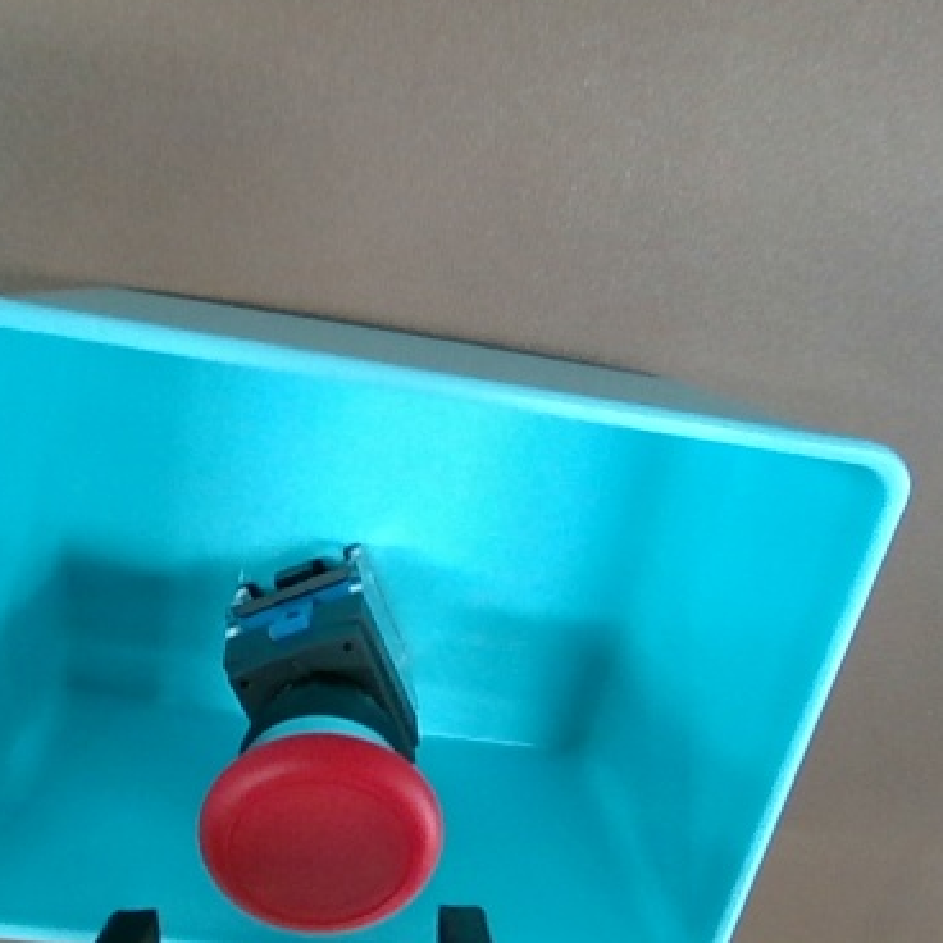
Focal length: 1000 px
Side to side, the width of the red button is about 3.8 centimeters.
